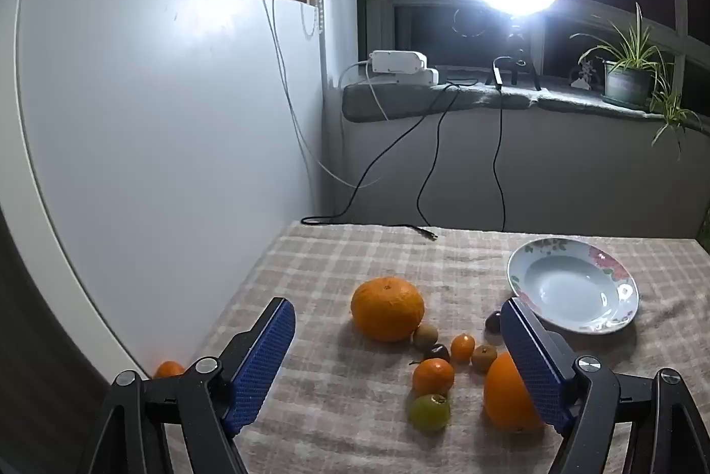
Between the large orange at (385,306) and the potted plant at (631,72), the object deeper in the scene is the potted plant.
